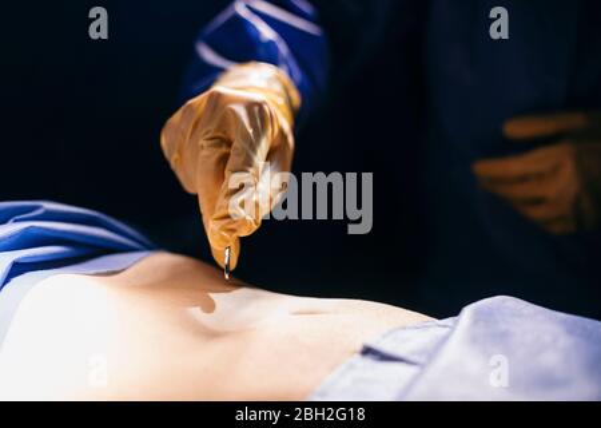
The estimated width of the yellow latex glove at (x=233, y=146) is 12 centimetres.
